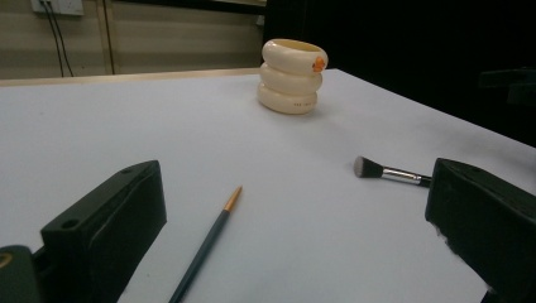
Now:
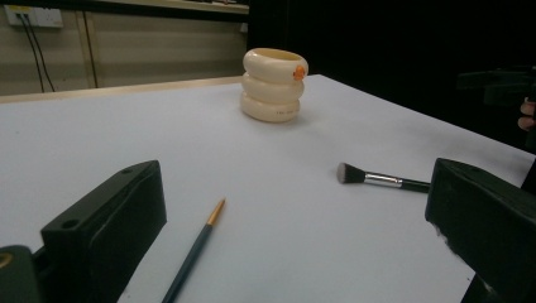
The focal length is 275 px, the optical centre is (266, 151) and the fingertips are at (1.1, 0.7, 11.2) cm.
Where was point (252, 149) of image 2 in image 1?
[268, 140]
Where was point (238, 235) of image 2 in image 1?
[254, 223]
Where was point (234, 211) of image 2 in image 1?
[250, 200]
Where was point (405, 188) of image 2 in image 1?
[423, 185]
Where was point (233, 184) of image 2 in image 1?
[249, 175]
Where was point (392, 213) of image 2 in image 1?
[409, 210]
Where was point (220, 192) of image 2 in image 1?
[236, 181]
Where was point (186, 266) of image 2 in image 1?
[201, 254]
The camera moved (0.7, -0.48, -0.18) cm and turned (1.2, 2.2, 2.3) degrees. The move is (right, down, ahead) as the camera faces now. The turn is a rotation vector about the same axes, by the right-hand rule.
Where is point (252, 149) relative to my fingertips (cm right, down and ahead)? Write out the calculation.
Same point in image 1: (268, 140)
Lens distortion: small
Without the rotation = (268, 140) rotated by (-1.2, -2.2, -2.3) degrees = (257, 146)
Disparity in x = 257 - 252 = 5 px, too small to triangulate
Depth by eye ≈ 35.5 cm
Right of the camera = (x - centre x) · depth / focal length = (252 - 266) · 35.5 / 275 = -1.8 cm
Down from the camera = (y - centre y) · depth / focal length = (149 - 151) · 35.5 / 275 = -0.3 cm
From the fingertips = (right, down, depth) - fingertips = (-1.8, -0.3, 35.5) - (1.1, 0.7, 11.2) = (-2.9, -1.0, 24.3) cm
Would closing now pinch that exact spot? no
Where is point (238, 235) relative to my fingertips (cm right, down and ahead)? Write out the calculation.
Same point in image 1: (254, 223)
Lens distortion: small
Without the rotation = (254, 223) rotated by (-1.2, -2.2, -2.3) degrees = (246, 230)
Disparity in x = 246 - 238 = 8 px, too small to triangulate
Depth by eye ≈ 22.8 cm
Right of the camera = (x - centre x) · depth / focal length = (238 - 266) · 22.8 / 275 = -2.3 cm
Down from the camera = (y - centre y) · depth / focal length = (235 - 151) · 22.8 / 275 = 7.0 cm
From the fingertips = (right, down, depth) - fingertips = (-2.3, 7.0, 22.8) - (1.1, 0.7, 11.2) = (-3.4, 6.3, 11.6) cm
Would closing now pinch that exact spot? no
